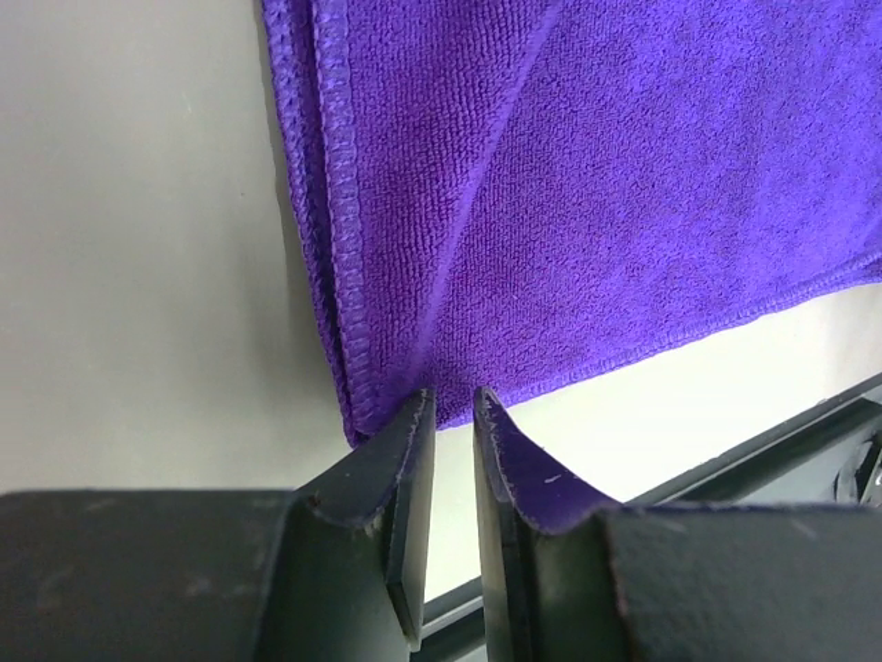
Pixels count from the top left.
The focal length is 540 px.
[INFO] the purple towel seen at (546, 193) left-right relation to gripper: Right
[INFO] camera-to-purple towel distance: 144 millimetres
